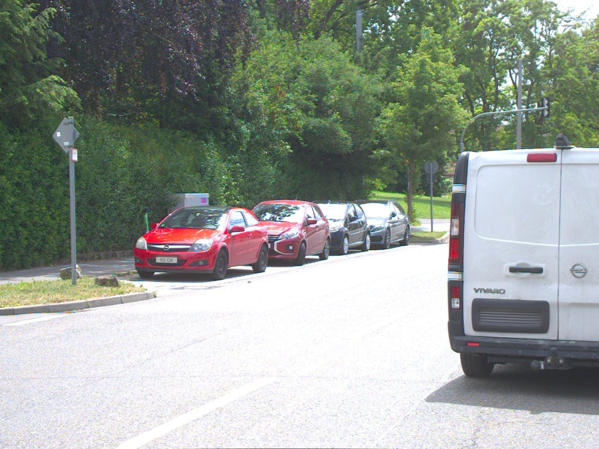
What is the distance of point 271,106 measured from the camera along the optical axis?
39667mm

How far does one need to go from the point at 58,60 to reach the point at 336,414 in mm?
19946

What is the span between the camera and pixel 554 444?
818cm

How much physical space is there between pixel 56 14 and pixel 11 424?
17.5 metres

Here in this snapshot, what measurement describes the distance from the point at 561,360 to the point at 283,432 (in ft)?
8.03

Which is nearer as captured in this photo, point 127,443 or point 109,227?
point 127,443

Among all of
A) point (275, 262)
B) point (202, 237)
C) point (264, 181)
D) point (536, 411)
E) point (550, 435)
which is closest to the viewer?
point (550, 435)

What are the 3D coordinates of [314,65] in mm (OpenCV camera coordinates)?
(508, -5454, 44194)

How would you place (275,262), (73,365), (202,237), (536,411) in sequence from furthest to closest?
1. (275,262)
2. (202,237)
3. (73,365)
4. (536,411)

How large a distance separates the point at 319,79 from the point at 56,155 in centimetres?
1905

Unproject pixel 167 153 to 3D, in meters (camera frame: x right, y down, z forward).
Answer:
(-3.46, -1.85, 33.47)

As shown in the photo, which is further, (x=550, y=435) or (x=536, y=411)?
(x=536, y=411)

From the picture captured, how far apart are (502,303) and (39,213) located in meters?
17.4

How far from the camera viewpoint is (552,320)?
980cm

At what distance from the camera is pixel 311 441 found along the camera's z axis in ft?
26.6

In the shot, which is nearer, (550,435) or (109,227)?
(550,435)

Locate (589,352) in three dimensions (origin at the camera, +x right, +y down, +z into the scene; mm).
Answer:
(2177, 954, 9674)

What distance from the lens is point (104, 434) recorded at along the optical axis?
8.25 meters

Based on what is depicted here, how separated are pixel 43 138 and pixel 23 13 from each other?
2654 mm

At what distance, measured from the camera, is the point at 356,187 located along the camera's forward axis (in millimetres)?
49026

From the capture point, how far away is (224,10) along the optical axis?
32846 mm

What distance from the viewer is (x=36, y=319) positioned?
1725 centimetres

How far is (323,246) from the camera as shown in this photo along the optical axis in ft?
101
